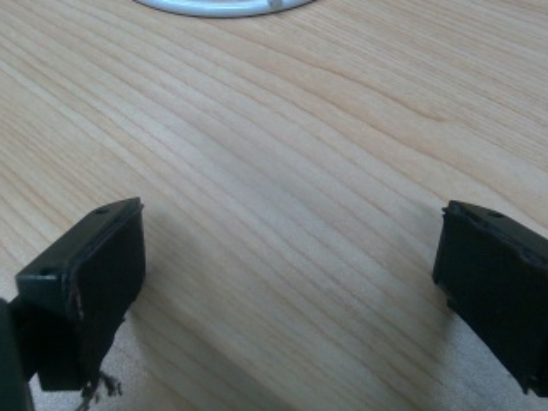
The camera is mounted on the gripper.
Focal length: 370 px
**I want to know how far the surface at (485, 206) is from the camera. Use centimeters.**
11.7 centimeters

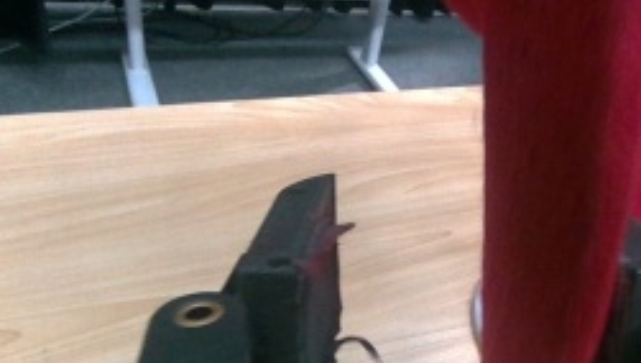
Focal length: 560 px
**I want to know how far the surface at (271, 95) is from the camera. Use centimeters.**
166.6 centimeters

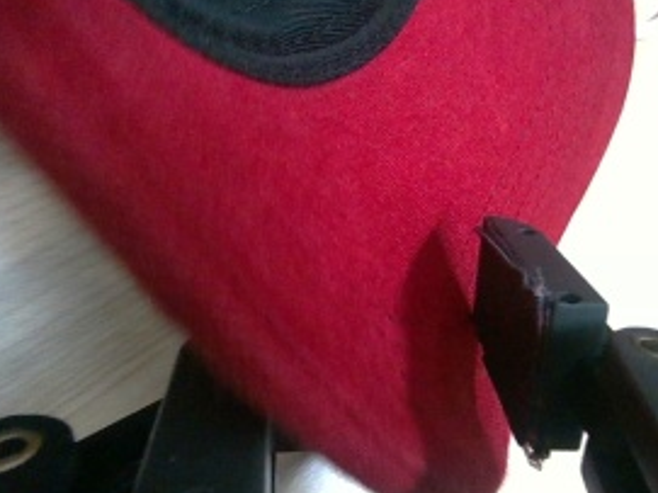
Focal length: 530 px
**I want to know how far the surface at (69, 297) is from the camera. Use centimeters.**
10.2 centimeters

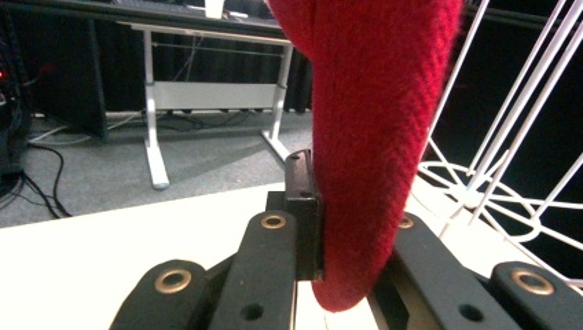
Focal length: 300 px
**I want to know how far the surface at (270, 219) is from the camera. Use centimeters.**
7.6 centimeters

